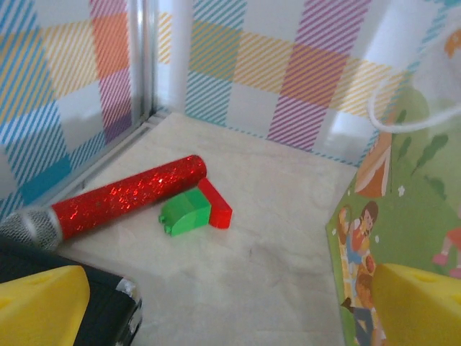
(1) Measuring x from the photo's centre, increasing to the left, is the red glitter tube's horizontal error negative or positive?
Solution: positive
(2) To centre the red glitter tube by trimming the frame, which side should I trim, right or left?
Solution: right
